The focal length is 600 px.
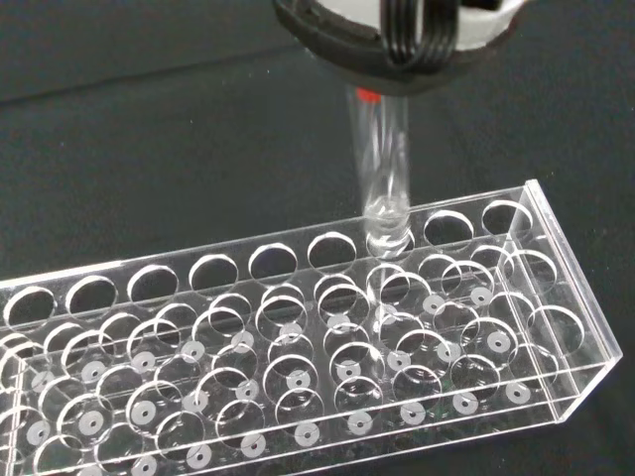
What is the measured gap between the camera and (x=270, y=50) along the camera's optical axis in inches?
16.34

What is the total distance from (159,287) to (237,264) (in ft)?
0.232

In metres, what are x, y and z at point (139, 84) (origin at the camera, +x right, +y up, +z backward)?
(-0.120, 0.102, -0.404)

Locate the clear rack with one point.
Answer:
(298, 338)

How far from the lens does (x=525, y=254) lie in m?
0.252

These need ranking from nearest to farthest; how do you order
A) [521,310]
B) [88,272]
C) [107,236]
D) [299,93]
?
[88,272] → [521,310] → [107,236] → [299,93]

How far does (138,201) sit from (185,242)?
0.135 feet

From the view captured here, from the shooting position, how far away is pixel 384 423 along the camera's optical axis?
26.9 cm

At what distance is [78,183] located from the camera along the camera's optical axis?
36.1cm

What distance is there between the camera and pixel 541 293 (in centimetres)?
24.9

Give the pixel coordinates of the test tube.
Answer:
(380, 169)

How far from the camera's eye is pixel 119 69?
0.413 metres

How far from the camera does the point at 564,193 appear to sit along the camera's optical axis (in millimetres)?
335

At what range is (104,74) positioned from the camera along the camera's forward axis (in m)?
0.412

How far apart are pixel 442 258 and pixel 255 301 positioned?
0.303 feet

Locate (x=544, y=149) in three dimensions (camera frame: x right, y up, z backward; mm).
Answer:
(129, 52, -352)

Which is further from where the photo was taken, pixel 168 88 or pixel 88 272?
pixel 168 88

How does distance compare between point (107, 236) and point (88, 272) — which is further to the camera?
point (107, 236)

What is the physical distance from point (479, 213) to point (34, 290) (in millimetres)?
181
